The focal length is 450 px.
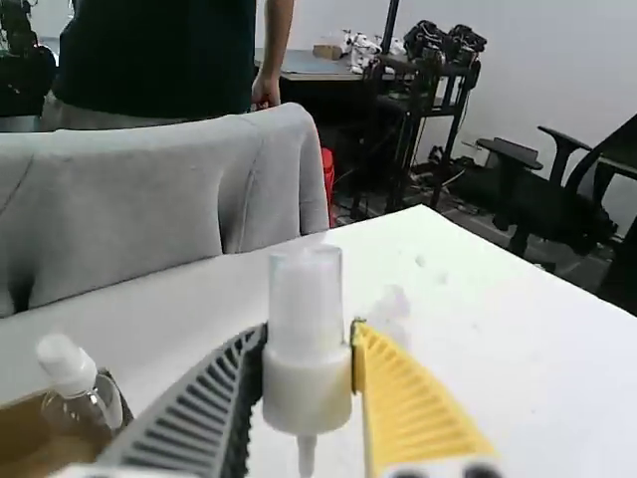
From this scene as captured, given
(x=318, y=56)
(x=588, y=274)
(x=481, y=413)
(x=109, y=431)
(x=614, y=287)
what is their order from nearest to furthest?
(x=109, y=431)
(x=481, y=413)
(x=614, y=287)
(x=588, y=274)
(x=318, y=56)

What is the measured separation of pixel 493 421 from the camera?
399 millimetres

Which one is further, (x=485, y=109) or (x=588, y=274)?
(x=485, y=109)

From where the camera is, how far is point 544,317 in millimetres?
537

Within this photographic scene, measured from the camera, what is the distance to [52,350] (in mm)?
232

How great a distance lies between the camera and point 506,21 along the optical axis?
2.380m

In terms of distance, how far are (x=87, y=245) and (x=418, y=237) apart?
17.20 inches

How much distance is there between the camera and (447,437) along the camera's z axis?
83 millimetres

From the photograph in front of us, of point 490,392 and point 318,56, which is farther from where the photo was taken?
point 318,56

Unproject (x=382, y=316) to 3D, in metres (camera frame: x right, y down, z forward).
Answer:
(0.070, 0.085, 0.501)

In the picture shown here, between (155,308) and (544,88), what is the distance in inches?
94.36

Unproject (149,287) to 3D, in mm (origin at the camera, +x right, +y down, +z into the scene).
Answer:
(-188, 53, 498)

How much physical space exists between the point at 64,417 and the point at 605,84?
2.439 metres

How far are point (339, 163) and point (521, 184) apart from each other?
37.05 inches

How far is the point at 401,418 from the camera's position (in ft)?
0.291

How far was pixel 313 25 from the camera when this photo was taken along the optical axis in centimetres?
272.5

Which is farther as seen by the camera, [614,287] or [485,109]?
[485,109]

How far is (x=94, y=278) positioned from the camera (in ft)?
1.552

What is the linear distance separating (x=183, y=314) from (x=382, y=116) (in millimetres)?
1971

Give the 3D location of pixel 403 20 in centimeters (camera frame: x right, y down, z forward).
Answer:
(53.2, -139.5, 287.0)

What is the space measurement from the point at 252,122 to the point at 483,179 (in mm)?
1334

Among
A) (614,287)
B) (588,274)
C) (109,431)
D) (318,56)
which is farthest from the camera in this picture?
(318,56)

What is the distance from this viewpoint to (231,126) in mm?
503
